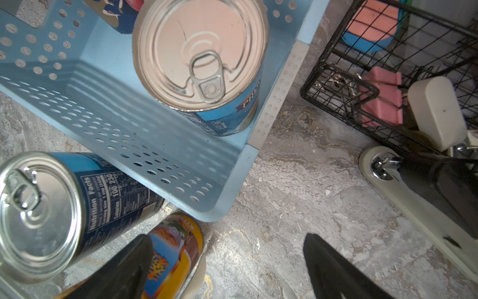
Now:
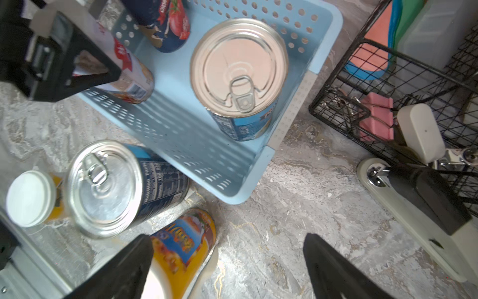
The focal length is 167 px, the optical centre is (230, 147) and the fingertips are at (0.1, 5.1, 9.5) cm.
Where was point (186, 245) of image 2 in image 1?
[155, 270]
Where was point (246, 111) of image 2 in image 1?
[214, 100]
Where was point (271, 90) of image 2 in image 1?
[246, 69]
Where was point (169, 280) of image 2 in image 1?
out of view
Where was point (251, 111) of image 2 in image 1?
[219, 101]
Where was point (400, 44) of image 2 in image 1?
out of view
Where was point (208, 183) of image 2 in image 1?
[176, 196]
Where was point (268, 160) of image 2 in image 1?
[250, 161]
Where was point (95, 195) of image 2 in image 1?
[27, 225]
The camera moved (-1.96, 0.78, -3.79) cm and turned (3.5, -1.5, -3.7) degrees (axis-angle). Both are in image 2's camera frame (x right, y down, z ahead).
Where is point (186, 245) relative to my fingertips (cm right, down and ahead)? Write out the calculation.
Same point in image 1: (155, 270)
Lens distortion: small
Without the rotation = (155, 270) rotated by (-3.5, 1.5, 3.7) degrees = (148, 280)
Shift in x = 148 - 186 = -38 px
Pixels from centre = 148 - 230 = -82 px
Depth = (focal length · move right - pixels from centre · move ahead) / shift = (167 · (-1.96) - (-82) · (-3.79)) / (-38) = (-327.32 - 310.78) / (-38) = -638.1 / (-38) = 16.8 cm
Right of the camera ≈ -4.4 cm
Down from the camera ≈ 9.2 cm
Offset = (right, down, depth) - fingertips = (-4.4, 9.2, 16.8) - (0.1, 5.1, 9.5) = (-4.5, 4.1, 7.3) cm
Would closing now pinch that exact spot? no
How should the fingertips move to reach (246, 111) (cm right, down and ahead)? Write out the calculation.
Same point in image 1: (214, 100)
Lens distortion: small
Without the rotation = (214, 100) rotated by (-3.5, 1.5, 3.7) degrees = (221, 110)
Shift in x = 221 - 246 = -25 px
Pixels from centre = 221 - 230 = -9 px
Depth = (focal length · move right - pixels from centre · move ahead) / shift = (167 · (-1.96) - (-9) · (-3.79)) / (-25) = (-327.32 - 34.11) / (-25) = -361.43 / (-25) = 14.5 cm
Right of the camera = (x - centre x) · depth / focal length = (246 - 230) · 14.5 / 167 = 1.4 cm
Down from the camera = (y - centre y) · depth / focal length = (111 - 147) · 14.5 / 167 = -3.1 cm
Offset = (right, down, depth) - fingertips = (1.4, -3.1, 14.5) - (0.1, 5.1, 9.5) = (1.3, -8.2, 5.0) cm
Would closing now pinch that exact spot? no
